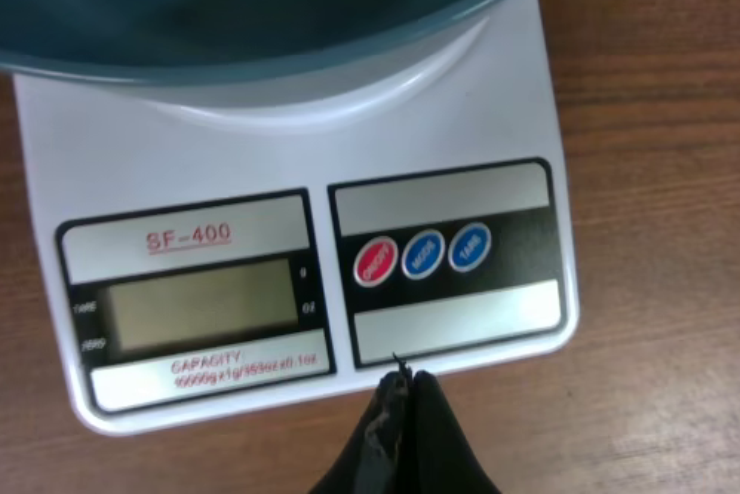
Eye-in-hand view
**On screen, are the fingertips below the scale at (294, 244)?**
Yes.

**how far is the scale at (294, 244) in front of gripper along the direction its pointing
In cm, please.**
Close to 5.3 centimeters.

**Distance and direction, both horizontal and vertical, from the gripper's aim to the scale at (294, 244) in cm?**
3.5 centimeters left and 0.6 centimeters up should do it.

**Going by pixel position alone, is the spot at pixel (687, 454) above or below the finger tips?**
The spot at pixel (687, 454) appears below the finger tips in the image.

